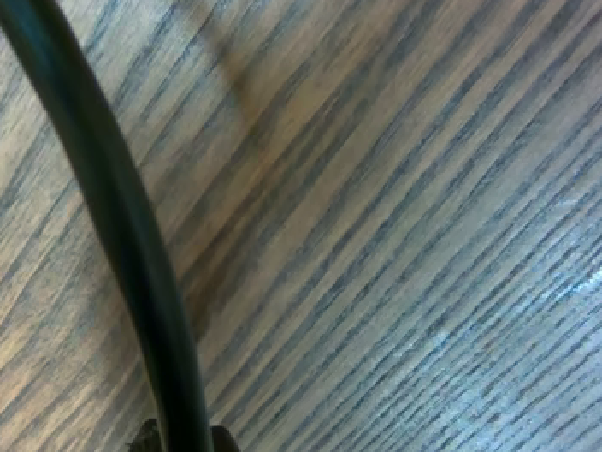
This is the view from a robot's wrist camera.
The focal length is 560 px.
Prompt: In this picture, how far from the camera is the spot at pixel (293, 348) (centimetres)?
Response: 11.3

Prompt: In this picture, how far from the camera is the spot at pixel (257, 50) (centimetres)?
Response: 9.5

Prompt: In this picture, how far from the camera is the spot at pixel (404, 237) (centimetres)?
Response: 10.6

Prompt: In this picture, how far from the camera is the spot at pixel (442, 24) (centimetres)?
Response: 9.5

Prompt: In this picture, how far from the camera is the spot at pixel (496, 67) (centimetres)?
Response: 9.7

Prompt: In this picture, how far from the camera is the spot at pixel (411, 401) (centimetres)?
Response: 11.7

